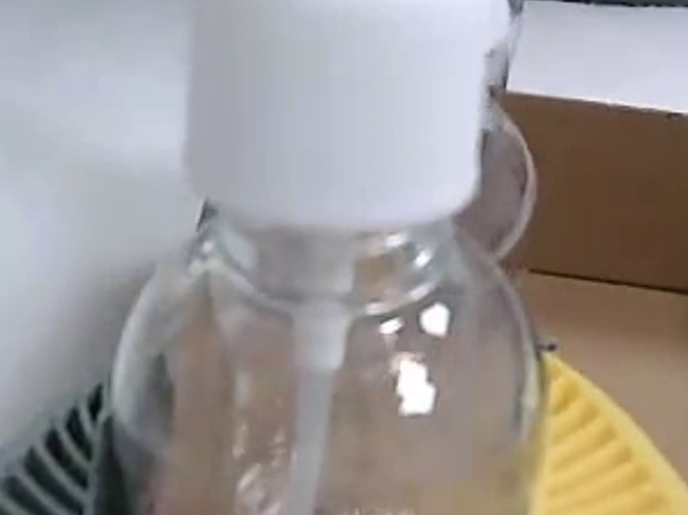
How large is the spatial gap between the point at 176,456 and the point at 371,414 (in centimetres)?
2.0

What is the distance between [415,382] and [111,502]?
0.034 m

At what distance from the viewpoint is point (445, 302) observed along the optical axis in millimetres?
97

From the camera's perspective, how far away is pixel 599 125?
0.226m

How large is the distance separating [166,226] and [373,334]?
0.593 feet

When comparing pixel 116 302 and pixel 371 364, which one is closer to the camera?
pixel 371 364

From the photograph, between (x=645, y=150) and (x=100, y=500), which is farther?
(x=645, y=150)

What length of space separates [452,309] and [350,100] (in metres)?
0.023

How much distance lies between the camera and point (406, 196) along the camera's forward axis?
89mm

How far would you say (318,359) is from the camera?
3.59 inches

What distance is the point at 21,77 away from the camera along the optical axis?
0.310 meters

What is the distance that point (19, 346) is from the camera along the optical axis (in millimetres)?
228

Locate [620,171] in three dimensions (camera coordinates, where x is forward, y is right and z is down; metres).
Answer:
(0.232, 0.061, -0.019)

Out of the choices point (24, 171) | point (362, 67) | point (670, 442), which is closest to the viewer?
point (362, 67)

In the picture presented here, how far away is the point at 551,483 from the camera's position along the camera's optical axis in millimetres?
104

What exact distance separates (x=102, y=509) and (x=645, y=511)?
0.167ft

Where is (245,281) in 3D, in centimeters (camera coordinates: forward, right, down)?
(9.2, -0.9, 0.2)

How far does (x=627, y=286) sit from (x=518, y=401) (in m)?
0.162

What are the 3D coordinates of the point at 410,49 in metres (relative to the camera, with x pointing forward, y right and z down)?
(0.086, 0.006, -0.017)

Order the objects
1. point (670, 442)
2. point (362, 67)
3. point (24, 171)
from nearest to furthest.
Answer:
point (362, 67)
point (670, 442)
point (24, 171)

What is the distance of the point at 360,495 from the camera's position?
0.094m

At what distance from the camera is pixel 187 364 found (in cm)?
9.7

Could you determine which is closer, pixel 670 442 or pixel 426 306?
pixel 426 306
